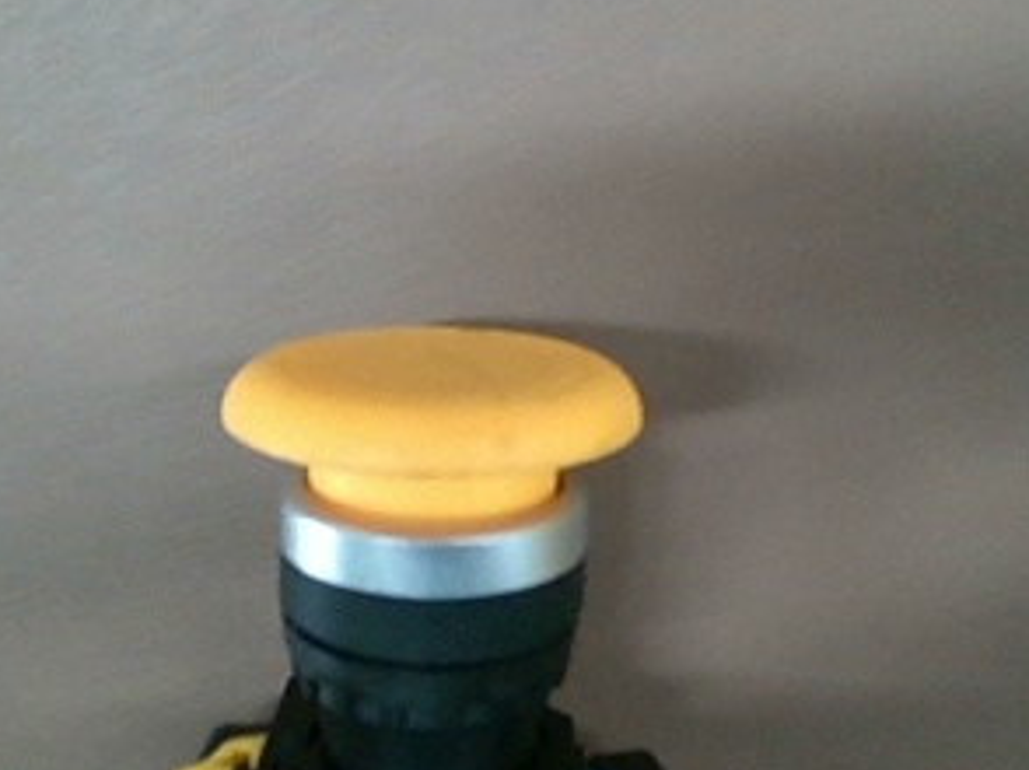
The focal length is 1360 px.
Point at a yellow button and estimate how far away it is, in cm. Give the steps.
Location: (418, 428)
Opposite edges: (229, 428), (638, 428)
Span in the image = 638 - 229 = 409 px
True span ~ 3.9 cm
Distance from the camera = focal length * true span / span in the image = 1360 * 3.9 / 409 = 13.0 cm
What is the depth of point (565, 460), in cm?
12.6
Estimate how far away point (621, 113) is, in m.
0.152
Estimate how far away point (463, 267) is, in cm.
15.7
